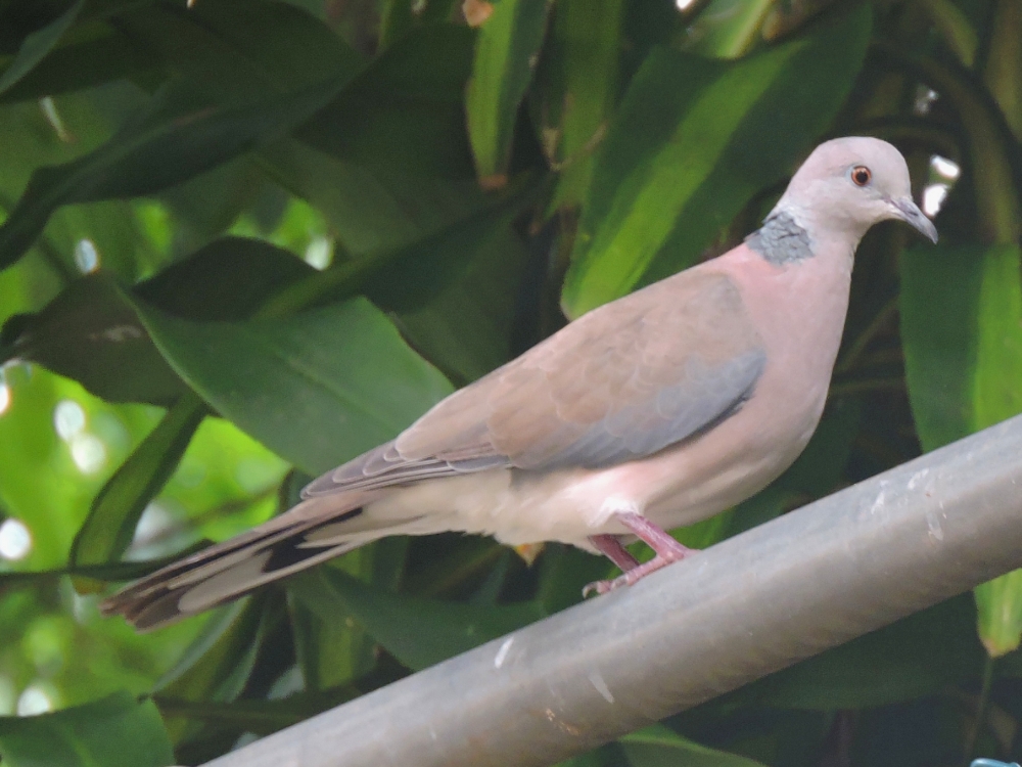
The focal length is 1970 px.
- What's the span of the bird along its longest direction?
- ~247 millimeters.
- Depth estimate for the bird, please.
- ~543 millimeters.
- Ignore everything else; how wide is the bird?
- ~71 millimeters.
